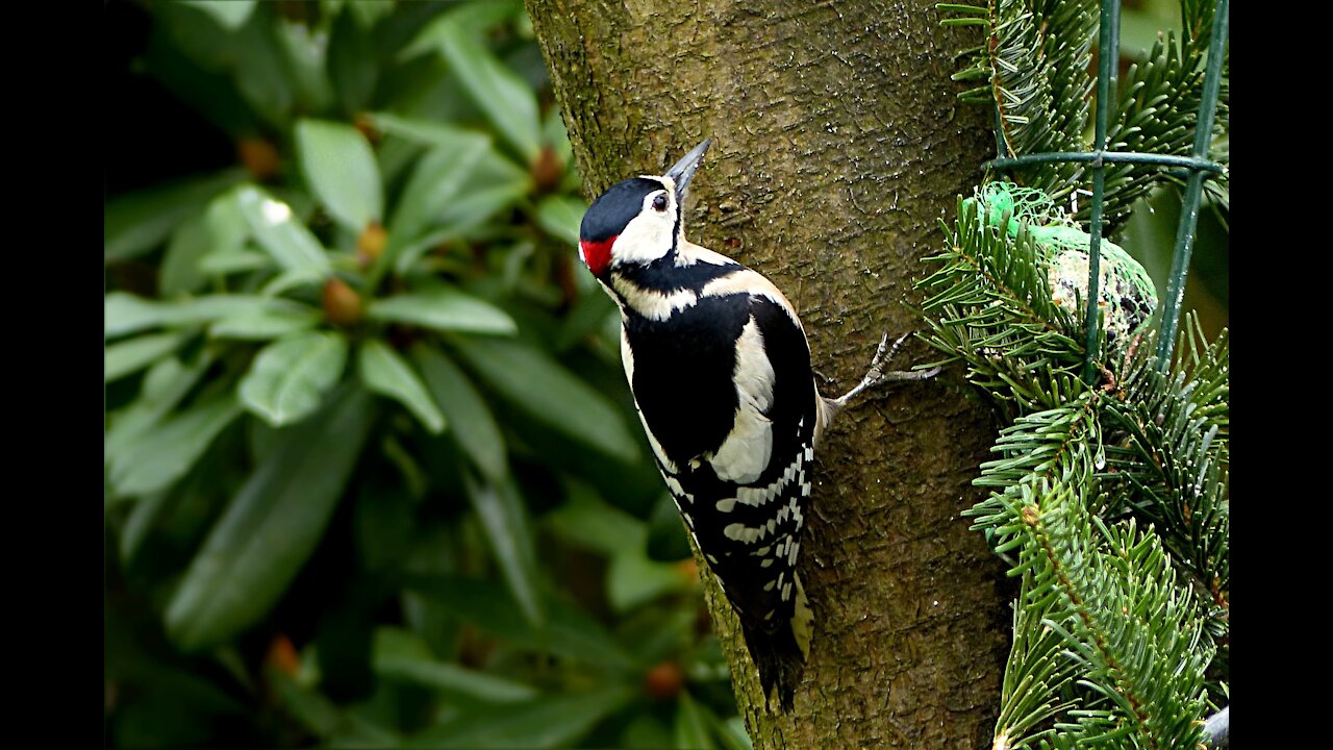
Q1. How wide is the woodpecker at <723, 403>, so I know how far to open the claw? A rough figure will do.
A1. 0.10m

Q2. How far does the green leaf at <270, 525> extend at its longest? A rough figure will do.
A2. 0.15m

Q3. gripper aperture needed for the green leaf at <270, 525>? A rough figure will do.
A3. 0.04m

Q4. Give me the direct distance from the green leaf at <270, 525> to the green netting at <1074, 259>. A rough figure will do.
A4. 0.42m

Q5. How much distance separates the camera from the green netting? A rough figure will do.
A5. 0.62m

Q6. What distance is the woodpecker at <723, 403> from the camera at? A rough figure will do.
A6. 0.66m

